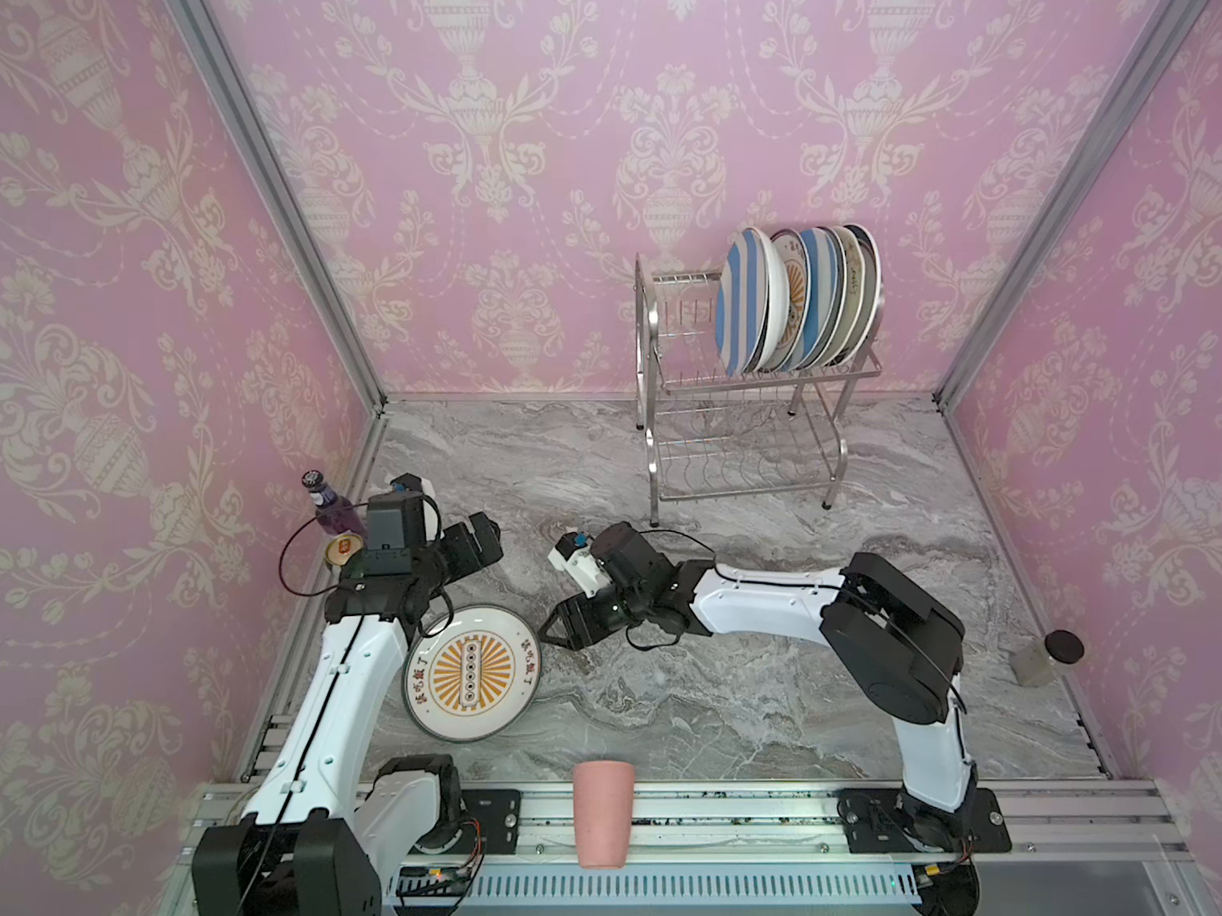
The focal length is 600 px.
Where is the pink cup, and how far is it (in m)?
(603, 788), 0.727 m
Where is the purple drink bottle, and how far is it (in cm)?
(335, 513), 89.5 cm
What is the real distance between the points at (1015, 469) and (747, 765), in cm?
71.8
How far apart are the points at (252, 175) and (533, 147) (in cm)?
41.6
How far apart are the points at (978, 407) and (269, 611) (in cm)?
131.7
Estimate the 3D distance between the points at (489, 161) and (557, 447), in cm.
50.6
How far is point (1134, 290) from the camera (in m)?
0.82
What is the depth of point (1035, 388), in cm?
101.4
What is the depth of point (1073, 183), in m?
0.89
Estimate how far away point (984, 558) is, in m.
1.00
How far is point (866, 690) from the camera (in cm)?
53.5
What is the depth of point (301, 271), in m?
1.00
